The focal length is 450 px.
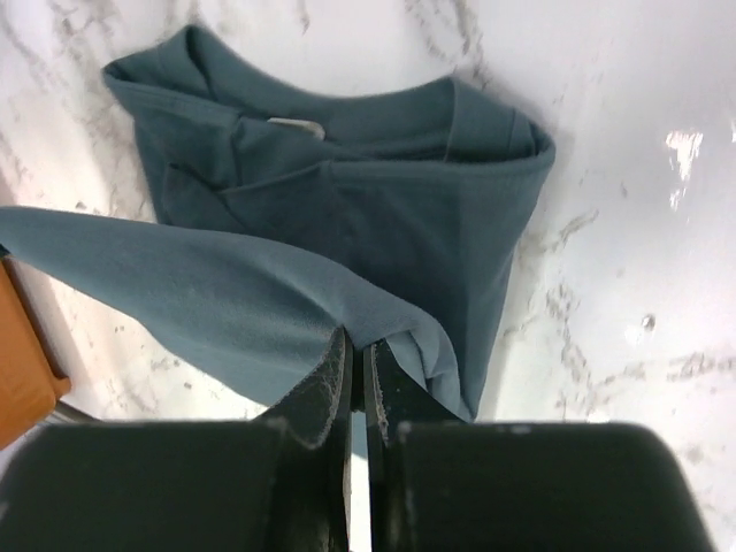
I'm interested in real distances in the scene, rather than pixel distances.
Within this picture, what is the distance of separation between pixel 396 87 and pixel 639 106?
101mm

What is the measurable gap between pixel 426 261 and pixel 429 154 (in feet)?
0.165

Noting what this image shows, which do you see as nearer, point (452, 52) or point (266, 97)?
point (452, 52)

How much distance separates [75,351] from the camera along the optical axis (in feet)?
1.673

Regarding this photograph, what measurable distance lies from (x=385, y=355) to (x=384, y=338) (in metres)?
0.018

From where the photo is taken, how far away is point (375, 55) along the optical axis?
0.205 metres

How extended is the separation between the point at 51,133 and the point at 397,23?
0.984 ft

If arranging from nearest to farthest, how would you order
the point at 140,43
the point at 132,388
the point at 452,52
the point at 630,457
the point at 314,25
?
1. the point at 630,457
2. the point at 452,52
3. the point at 314,25
4. the point at 140,43
5. the point at 132,388

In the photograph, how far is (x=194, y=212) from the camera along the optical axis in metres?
0.285

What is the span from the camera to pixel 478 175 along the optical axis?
186 millimetres

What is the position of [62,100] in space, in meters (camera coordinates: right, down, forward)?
(-0.220, -0.128, 0.322)

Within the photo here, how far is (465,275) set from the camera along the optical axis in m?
0.211

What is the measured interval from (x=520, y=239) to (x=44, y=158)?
0.379 m

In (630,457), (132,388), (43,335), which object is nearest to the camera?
(630,457)

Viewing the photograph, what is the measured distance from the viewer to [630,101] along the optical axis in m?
0.169

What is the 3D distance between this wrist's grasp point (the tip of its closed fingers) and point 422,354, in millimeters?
22

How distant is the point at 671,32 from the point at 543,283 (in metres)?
0.110

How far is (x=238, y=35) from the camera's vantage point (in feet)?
0.765

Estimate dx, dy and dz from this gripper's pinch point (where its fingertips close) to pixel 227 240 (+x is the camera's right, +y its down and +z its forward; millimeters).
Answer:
(-53, -35, 28)

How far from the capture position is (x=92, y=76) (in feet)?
0.974

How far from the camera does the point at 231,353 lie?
0.182 m

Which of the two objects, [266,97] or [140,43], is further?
[140,43]

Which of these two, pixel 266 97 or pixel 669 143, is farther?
pixel 266 97

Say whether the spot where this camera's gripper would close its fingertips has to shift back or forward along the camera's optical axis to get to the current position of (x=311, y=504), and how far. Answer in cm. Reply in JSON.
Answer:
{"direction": "back", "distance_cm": 9.7}

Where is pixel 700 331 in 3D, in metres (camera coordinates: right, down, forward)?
(0.146, 0.024, 0.193)

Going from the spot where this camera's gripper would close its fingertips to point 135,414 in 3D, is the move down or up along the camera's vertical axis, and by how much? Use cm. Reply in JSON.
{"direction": "down", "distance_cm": 13.7}

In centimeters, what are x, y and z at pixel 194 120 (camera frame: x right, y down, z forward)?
(-9.7, -8.9, 25.4)
